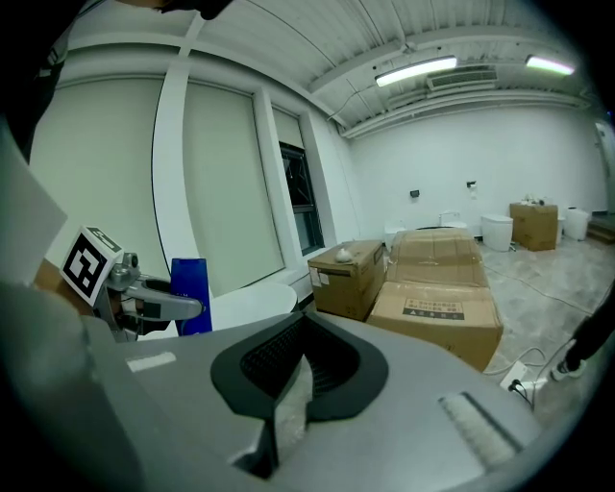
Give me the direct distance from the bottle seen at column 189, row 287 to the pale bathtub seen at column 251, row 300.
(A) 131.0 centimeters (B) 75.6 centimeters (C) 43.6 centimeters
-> B
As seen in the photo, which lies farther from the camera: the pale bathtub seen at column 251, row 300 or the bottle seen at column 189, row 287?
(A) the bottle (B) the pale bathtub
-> B
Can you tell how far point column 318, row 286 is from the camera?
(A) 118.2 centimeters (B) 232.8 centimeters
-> A
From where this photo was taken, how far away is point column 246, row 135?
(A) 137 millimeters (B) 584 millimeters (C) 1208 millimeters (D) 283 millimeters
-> C
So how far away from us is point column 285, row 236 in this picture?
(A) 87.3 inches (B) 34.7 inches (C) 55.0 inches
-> C
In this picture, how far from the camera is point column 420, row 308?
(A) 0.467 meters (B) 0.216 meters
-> A
